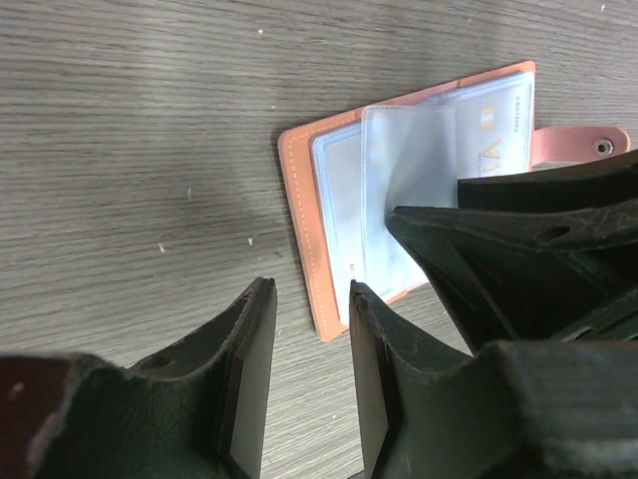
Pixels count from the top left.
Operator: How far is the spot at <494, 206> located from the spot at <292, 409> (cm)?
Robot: 14.2 cm.
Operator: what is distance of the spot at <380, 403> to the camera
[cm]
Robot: 8.0 cm.
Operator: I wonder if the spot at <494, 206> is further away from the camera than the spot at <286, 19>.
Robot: Yes.
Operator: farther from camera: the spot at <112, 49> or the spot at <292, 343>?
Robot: The spot at <292, 343>.
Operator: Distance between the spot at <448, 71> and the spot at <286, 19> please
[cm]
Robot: 8.5 cm.
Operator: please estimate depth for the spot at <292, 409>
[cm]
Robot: 20.4 cm.
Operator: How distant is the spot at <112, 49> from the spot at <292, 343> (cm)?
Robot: 13.9 cm.
